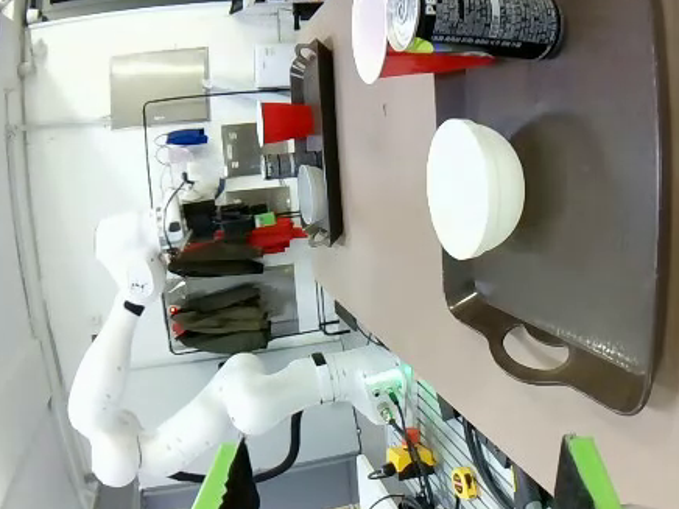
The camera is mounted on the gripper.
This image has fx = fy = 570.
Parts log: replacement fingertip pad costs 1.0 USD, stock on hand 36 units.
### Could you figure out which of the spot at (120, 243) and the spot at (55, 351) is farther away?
The spot at (55, 351)

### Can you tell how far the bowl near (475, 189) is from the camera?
About 403 mm

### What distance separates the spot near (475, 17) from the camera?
About 329 mm

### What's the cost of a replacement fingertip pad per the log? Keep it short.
1.0 USD

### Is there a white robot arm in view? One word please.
Yes

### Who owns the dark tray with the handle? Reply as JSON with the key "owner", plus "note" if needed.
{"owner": null, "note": "can't tell from the photo"}

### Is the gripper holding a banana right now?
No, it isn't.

